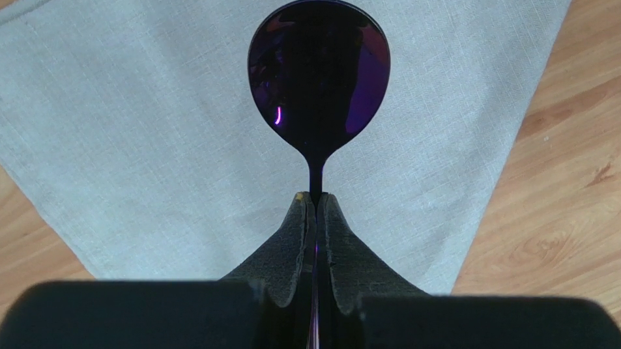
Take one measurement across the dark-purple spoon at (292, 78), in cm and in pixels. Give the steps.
Physical size ≈ 3.9 cm
Endpoints: (249, 51), (366, 125)
Apparent size = sqrt((366 - 249)^2 + (125 - 51)^2) = 138 px
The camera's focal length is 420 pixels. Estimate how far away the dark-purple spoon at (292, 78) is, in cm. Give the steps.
Depth = focal length * physical size / apparent size = 420 * 3.9 / 138 = 11.9 cm
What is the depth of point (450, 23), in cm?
26.1
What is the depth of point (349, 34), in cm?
11.4
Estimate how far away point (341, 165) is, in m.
0.276
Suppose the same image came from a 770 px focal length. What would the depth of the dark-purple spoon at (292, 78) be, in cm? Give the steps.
Depth = focal length * physical size / apparent size = 770 * 3.9 / 138 = 21.8 cm
